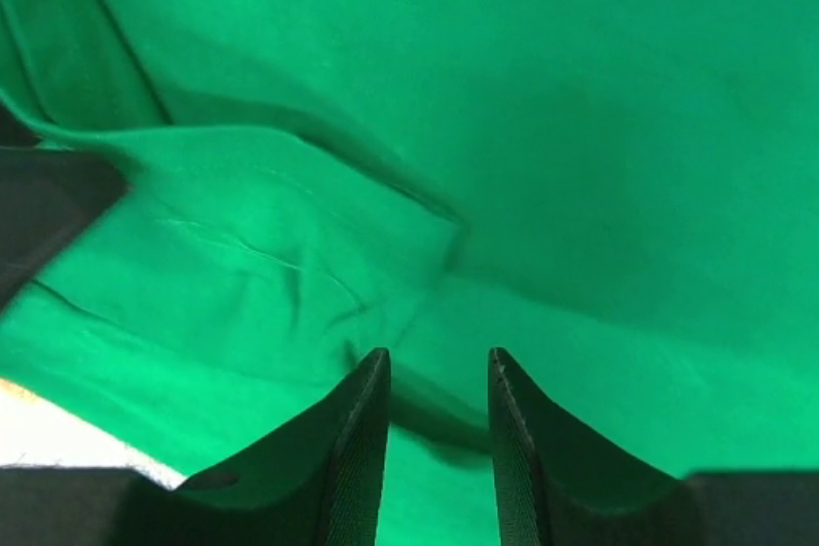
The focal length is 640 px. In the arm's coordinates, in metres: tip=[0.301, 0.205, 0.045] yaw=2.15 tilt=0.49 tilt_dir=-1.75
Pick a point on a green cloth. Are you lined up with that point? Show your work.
Green cloth: pixel (671, 102)
Going straight down, the gripper lands at: (476, 301)
Offset right in the picture ≈ 0.040 m
Offset up in the picture ≈ 0.057 m
Picture right, in the arm's axes = (cos(yaw), sin(yaw)) = (cos(2.15), sin(2.15)) = (-0.547, 0.837)
Picture up, in the arm's axes = (-sin(yaw), cos(yaw)) = (-0.837, -0.547)
Move = offset right * picture right + offset up * picture up = 0.040 * (-0.547, 0.837) + 0.057 * (-0.837, -0.547) = (-0.070, 0.002) m
Goal = tip + move = (0.301, 0.205) + (-0.070, 0.002) = (0.231, 0.207) m
Length of the move = sqrt((-0.070)^2 + 0.002^2) = 0.070 m
Lined up (within 0.02 m)? 0.070 >= 0.02, so no
